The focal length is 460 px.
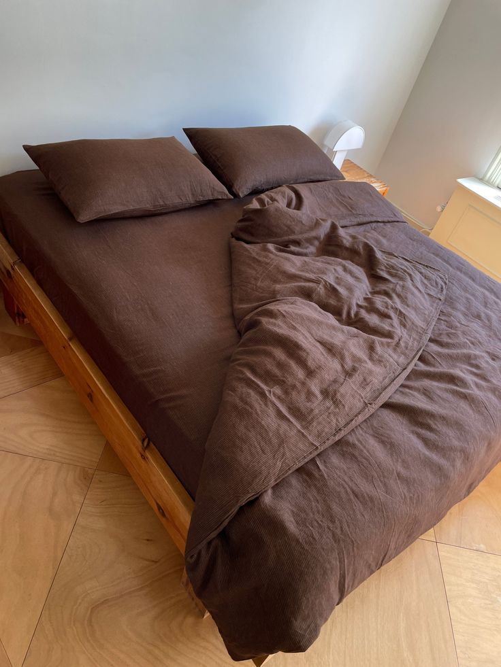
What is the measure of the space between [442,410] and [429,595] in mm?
647

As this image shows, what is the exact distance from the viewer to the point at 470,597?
1466mm

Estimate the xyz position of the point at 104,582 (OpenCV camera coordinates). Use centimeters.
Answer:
(-40, 68, 125)

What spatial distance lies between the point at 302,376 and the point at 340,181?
4.37 ft

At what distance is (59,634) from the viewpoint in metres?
1.15

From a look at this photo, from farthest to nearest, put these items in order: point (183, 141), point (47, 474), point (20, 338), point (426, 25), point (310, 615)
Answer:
point (426, 25), point (183, 141), point (20, 338), point (47, 474), point (310, 615)

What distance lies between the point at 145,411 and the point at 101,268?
0.49 metres

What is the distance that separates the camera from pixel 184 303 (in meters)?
1.34

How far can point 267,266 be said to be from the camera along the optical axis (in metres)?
1.45

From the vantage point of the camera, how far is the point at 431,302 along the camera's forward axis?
1562 mm

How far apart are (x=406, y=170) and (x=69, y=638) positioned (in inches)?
129

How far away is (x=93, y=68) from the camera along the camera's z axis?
5.65 feet

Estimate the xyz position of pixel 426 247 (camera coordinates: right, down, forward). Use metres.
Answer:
(0.75, -0.37, 1.96)

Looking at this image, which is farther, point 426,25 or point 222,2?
point 426,25

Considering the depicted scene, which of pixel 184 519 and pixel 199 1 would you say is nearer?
pixel 184 519

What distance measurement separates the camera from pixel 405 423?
1.18 m

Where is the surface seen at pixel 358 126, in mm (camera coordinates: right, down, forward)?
(611, -1171, 2592)

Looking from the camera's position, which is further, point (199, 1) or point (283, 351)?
point (199, 1)

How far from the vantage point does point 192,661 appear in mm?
1171

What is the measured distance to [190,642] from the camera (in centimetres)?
120

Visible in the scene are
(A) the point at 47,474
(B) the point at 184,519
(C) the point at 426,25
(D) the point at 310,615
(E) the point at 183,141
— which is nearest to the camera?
(D) the point at 310,615

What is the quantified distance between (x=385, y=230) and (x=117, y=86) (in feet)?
4.08

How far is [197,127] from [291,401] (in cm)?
163
